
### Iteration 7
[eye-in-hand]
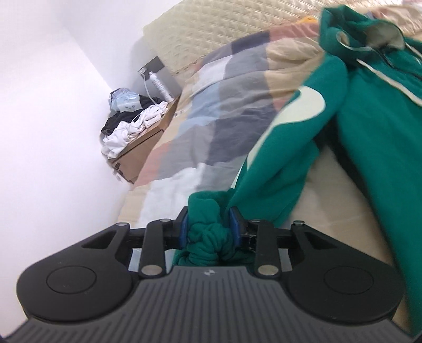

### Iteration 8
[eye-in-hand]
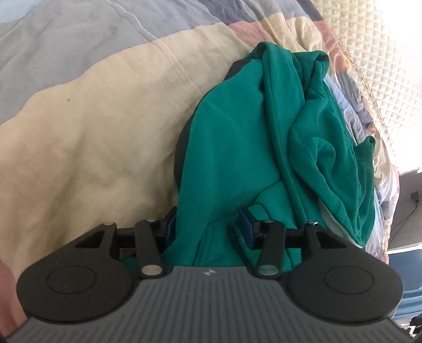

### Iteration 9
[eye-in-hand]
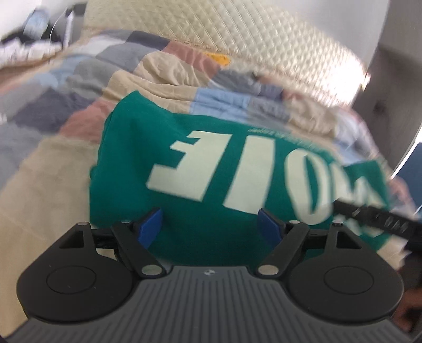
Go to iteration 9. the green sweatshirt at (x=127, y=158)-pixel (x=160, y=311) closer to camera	pixel (x=160, y=311)
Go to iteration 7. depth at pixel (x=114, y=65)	1165 millimeters
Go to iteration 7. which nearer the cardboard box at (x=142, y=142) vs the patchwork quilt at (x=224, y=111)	the patchwork quilt
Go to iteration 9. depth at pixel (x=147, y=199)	164 millimeters
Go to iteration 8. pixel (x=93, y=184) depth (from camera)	128 millimeters
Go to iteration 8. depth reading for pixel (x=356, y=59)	732 millimeters
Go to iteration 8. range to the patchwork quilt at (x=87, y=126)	134 millimeters
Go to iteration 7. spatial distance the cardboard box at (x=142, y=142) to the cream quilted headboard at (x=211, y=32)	704 millimeters
